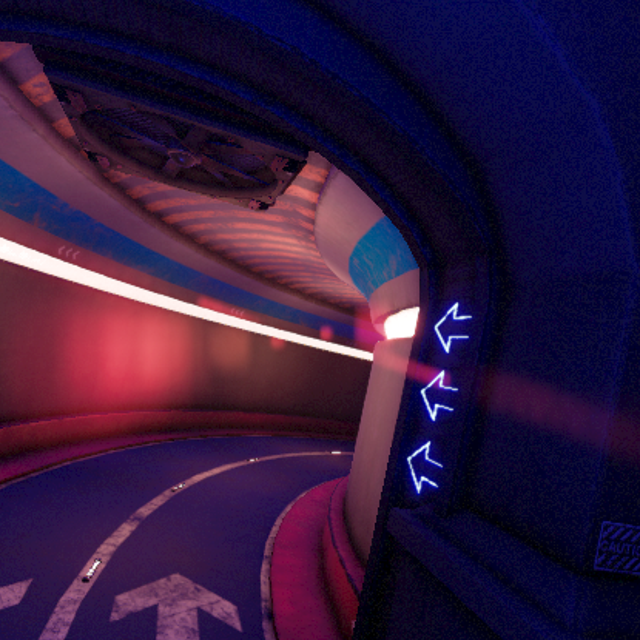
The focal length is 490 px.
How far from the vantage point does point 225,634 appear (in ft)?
36.1

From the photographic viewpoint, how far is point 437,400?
32.5ft

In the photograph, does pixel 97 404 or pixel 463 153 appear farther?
pixel 97 404

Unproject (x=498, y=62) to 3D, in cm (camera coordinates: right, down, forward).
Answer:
(238, -343, 681)

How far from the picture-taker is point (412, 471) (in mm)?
10125

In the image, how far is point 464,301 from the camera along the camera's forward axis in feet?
32.3

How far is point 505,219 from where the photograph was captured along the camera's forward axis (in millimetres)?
8430

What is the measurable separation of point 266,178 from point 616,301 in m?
10.2

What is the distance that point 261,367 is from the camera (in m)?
40.4

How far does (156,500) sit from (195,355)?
52.8 ft

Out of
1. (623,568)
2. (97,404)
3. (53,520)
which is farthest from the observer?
(97,404)

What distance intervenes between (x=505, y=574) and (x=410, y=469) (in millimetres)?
3649

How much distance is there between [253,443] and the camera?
3424 centimetres

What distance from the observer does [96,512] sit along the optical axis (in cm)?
1621

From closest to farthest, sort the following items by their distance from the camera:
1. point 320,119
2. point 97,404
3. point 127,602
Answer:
1. point 320,119
2. point 127,602
3. point 97,404

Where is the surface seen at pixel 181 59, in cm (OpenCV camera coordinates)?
(-263, -488, 937)

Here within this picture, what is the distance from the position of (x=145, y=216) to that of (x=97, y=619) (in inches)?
637

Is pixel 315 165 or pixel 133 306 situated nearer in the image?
pixel 315 165

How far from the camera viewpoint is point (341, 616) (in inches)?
475

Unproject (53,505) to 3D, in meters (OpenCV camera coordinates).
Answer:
(-8.96, 6.23, 16.05)

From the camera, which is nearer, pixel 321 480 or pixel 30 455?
pixel 30 455

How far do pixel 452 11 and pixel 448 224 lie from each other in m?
3.92

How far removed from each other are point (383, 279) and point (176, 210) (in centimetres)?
1163
